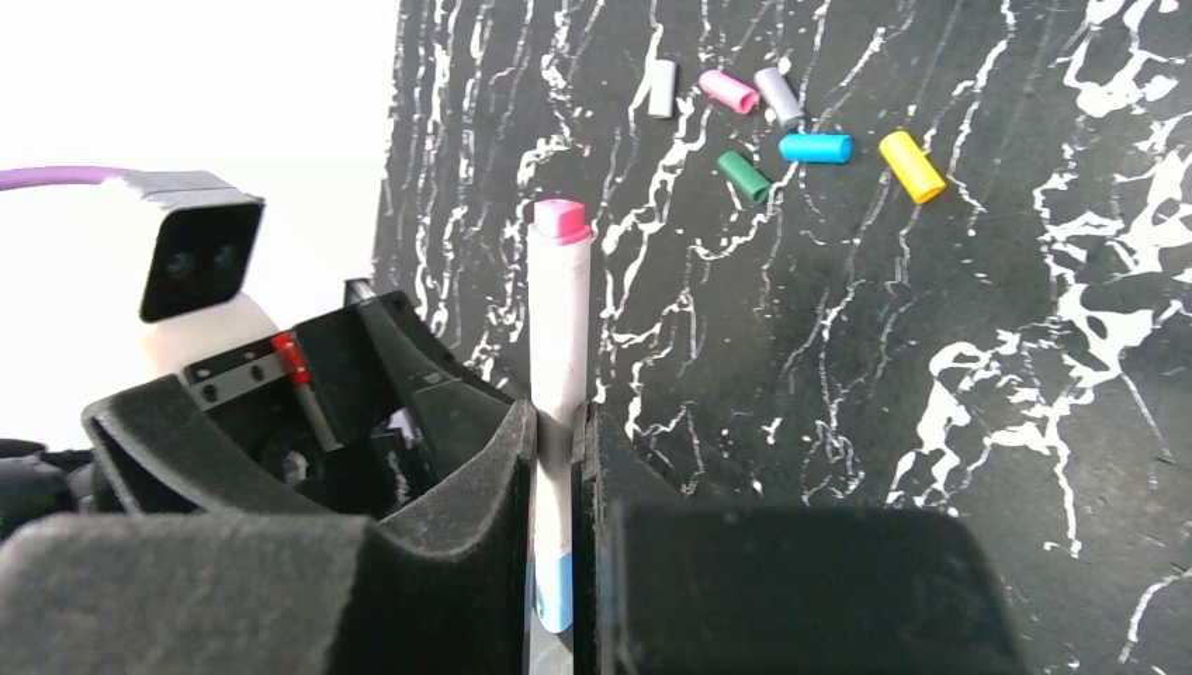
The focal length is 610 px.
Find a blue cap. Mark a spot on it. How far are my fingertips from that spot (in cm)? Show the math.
Where the fingertips would meet: pixel (562, 414), depth: about 14.9 cm
Blue cap: pixel (825, 148), depth: about 27.8 cm
Ahead = object depth - fingertip depth = 27.8 - 14.9 = 12.9 cm
Right of the fingertips: about 11.3 cm
Down from the fingertips: about -10.7 cm
Straight-line distance = sqrt(ahead^2 + right^2 + down^2) = sqrt(12.9^2 + 11.3^2 + (-10.7)^2) = 20.2 cm
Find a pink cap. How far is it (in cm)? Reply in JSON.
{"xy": [721, 87], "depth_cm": 31.8}
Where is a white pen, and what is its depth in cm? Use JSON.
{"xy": [560, 232], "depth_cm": 12.6}
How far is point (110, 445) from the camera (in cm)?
15.1
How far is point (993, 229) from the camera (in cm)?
24.1
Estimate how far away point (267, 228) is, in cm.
62.6
